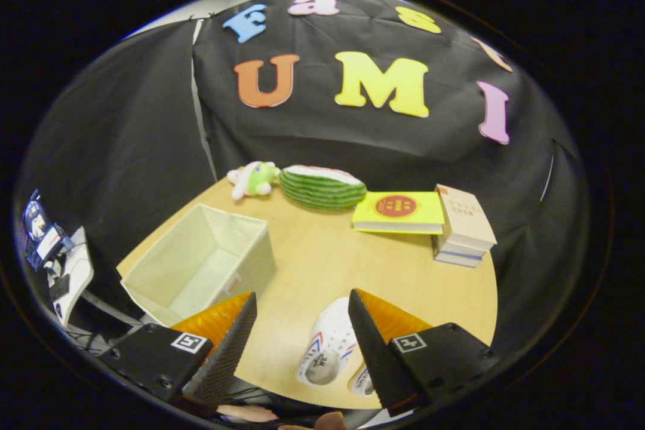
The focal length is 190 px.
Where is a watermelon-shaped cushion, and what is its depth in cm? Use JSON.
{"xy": [323, 189], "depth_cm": 54.6}
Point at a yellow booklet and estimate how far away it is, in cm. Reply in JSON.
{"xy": [392, 212], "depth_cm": 51.0}
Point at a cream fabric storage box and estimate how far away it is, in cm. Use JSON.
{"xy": [206, 263], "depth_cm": 44.5}
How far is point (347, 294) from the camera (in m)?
0.385
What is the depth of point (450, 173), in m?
0.582
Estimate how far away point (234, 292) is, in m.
0.280
